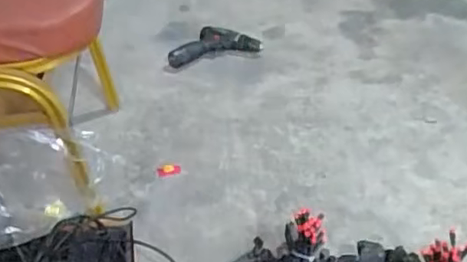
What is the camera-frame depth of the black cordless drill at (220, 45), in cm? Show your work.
Opposite edges: (167, 59), (260, 40)
Actual span across the line of sight ≈ 25.9 cm
Span in the image = √((260 - 167)² + (59 - 40)²) = 95 px
Focal length ≈ 590 px
Distance from the camera = focal length × actual span / span in the image = 590 × 25.9 / 95 = 160.9 cm
